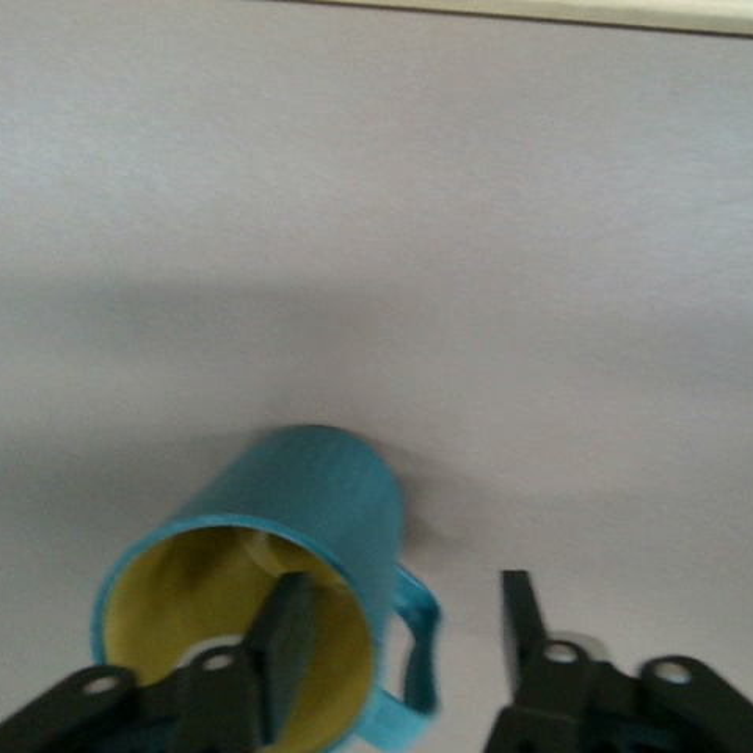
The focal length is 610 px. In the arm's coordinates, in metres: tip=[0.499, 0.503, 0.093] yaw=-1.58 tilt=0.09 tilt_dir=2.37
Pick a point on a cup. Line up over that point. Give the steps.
Cup: at (309, 502)
Where the gripper would land: (429, 487)
Offset right in the image ≈ -0.030 m
Offset up in the image ≈ 0.021 m (measured in the arm's xy plane; from this camera angle, the point appears below the landing spot)
Image right, in the arm's axes = (cos(yaw), sin(yaw)) = (cos(-1.58), sin(-1.58)) = (-0.009, -1.000)
Image up, in the arm's axes = (-sin(yaw), cos(yaw)) = (1.000, -0.009)
Move = offset right × image right + offset up × image up = -0.030 × (-0.009, -1.000) + 0.021 × (1.000, -0.009) = (0.021, 0.030) m
Goal = tip + move = (0.499, 0.503) + (0.021, 0.030) = (0.520, 0.533) m
Length of the move = √(0.021² + 0.030²) = 0.037 m
Lined up before moving (within 0.02 m)? 0.037 ≥ 0.02, so no
